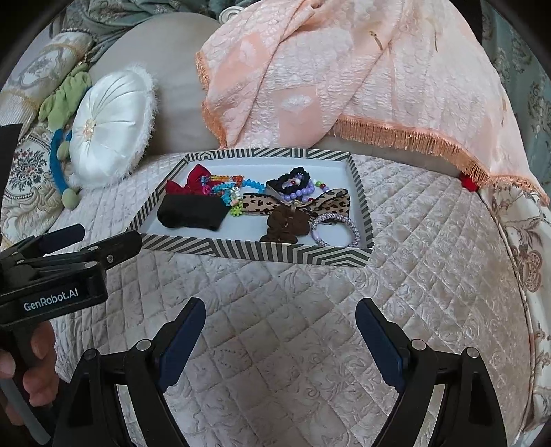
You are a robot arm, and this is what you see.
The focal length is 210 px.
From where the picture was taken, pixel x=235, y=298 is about 22.1 centimeters away.
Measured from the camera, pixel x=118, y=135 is 36.9 centimeters away.
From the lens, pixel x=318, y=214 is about 27.8 centimeters away.
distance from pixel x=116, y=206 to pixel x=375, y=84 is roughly 60.3 centimeters
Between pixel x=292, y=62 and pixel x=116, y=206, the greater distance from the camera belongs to pixel x=116, y=206.
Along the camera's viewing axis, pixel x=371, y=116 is 33.7 centimeters out.
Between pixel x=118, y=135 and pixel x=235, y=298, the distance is 50.9 centimeters.
